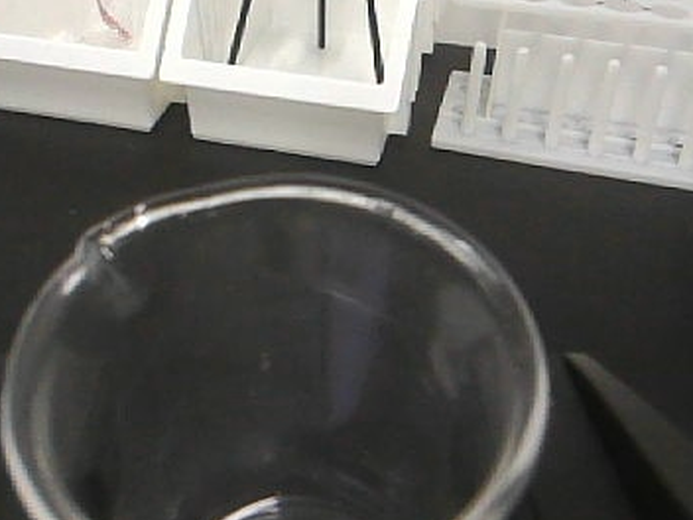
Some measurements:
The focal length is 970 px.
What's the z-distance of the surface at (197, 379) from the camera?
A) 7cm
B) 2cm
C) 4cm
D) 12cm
D)
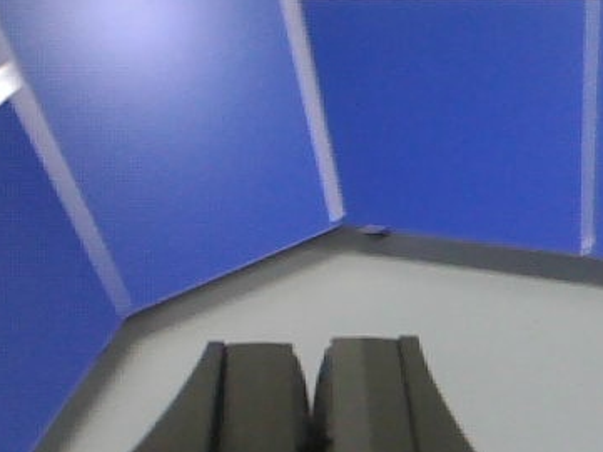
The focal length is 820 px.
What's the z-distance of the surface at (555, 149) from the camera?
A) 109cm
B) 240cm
A)
